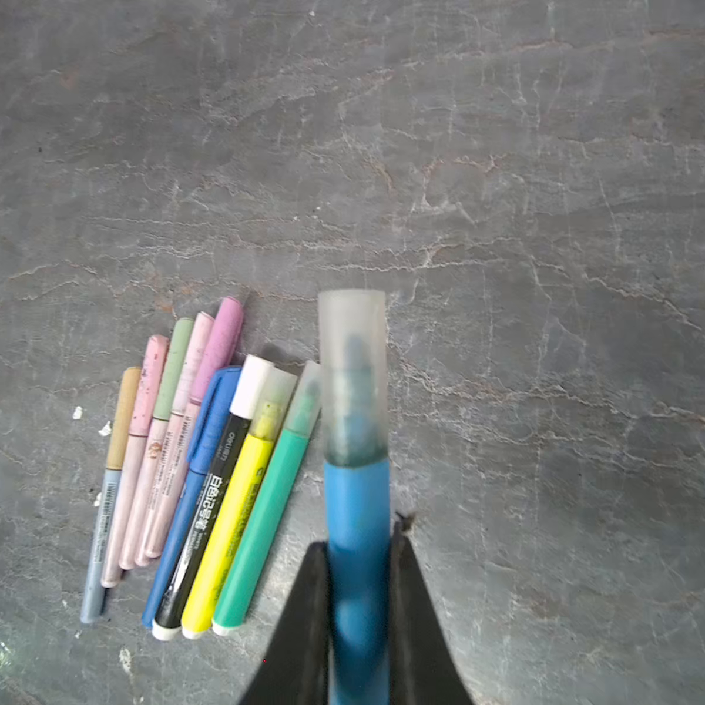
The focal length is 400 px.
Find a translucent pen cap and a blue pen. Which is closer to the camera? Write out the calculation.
Translucent pen cap: at (351, 309), depth ≈ 8.7 cm
Blue pen: at (222, 388), depth ≈ 22.3 cm
Comparison: 8.7 < 22.3
Closer to the camera: translucent pen cap
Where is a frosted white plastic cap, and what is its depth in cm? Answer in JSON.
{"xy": [254, 373], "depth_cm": 21.7}
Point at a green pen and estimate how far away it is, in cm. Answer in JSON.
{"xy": [289, 451], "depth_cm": 20.3}
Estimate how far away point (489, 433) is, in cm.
18.4
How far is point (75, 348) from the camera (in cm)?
28.7
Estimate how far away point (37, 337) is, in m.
0.302
